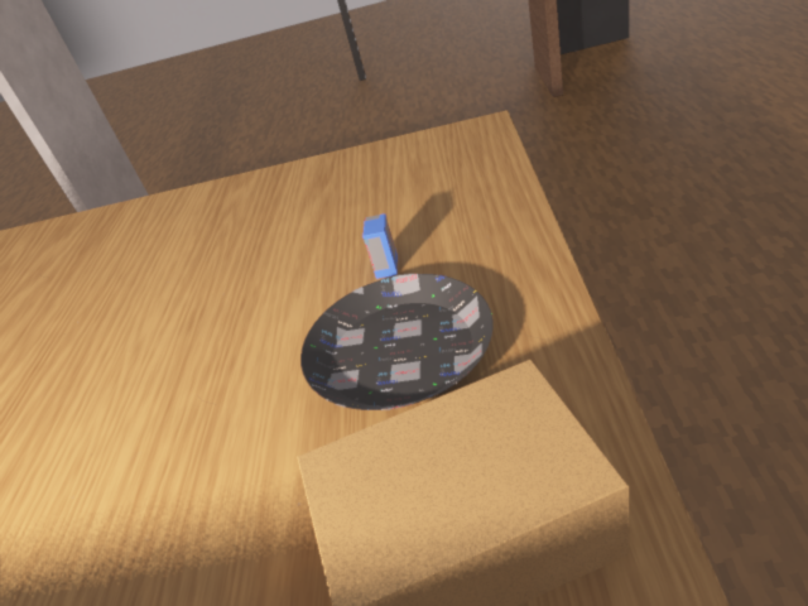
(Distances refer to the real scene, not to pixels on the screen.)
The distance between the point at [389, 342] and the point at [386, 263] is 14 cm.
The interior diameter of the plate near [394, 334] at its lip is 22 cm.
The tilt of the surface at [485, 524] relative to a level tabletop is 0 degrees.
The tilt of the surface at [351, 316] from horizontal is 43 degrees.
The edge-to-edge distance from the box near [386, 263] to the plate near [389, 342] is 4 cm.
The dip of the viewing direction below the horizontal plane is 37 degrees.
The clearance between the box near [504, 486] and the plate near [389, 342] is 6 cm.
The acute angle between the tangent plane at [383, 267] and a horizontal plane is 90 degrees.
